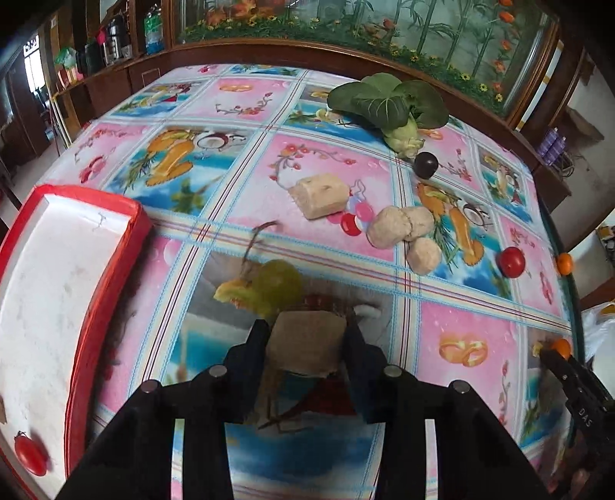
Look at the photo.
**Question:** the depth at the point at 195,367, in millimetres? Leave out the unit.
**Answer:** 110

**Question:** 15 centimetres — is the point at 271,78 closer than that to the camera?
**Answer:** No.

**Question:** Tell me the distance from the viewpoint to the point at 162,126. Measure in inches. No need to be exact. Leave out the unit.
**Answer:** 8

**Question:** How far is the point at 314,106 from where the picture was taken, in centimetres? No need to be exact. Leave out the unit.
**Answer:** 26

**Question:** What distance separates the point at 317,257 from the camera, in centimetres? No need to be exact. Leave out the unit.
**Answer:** 15

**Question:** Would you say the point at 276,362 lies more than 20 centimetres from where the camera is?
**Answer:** No.

